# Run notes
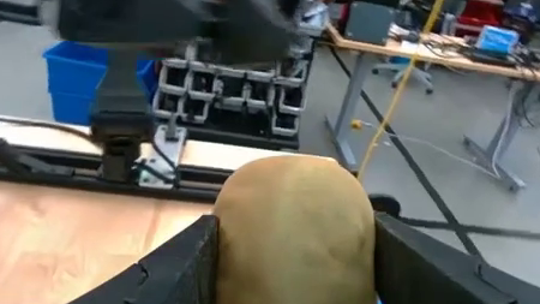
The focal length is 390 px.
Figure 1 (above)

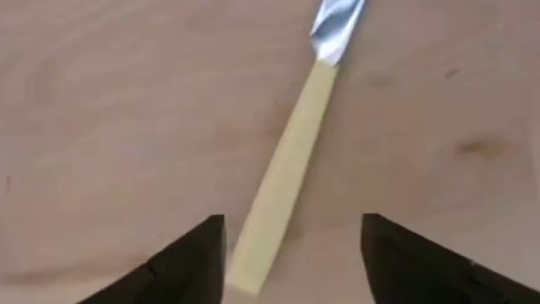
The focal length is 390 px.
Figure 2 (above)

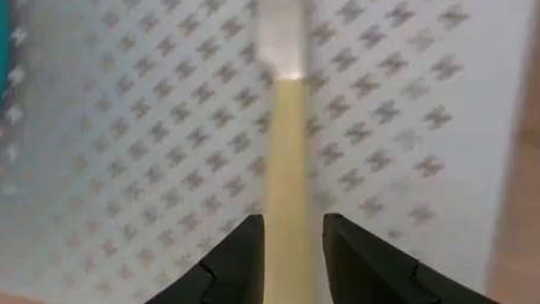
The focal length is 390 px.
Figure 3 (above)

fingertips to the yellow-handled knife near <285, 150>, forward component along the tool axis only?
0.032 m
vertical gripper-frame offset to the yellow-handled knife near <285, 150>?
0.013 m up
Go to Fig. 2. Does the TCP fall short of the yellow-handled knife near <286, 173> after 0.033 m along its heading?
yes
